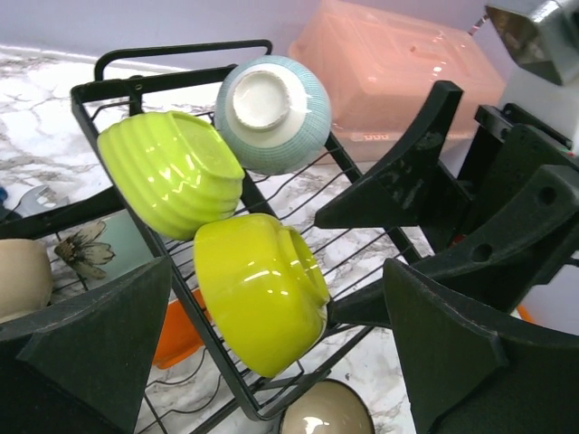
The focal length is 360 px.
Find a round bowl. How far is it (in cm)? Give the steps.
Location: (272, 104)
Opposite edges: (241, 65), (308, 163)
Apparent size = √((308 − 241)² + (163 − 65)²) = 119 px
Physical size ≈ 10.2 cm
Distance from the camera = focal length × physical size ÷ apparent size = 360 × 10.2 ÷ 119 = 30.9 cm
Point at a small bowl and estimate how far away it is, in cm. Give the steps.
Location: (172, 166)
Opposite edges: (141, 114), (206, 223)
Apparent size = √((206 − 141)² + (223 − 114)²) = 127 px
Physical size ≈ 8.3 cm
Distance from the camera = focal length × physical size ÷ apparent size = 360 × 8.3 ÷ 127 = 23.5 cm
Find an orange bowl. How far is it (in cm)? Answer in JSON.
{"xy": [179, 341], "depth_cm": 34.4}
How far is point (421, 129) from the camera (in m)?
0.217
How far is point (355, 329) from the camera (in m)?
0.548
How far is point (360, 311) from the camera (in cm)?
18.2
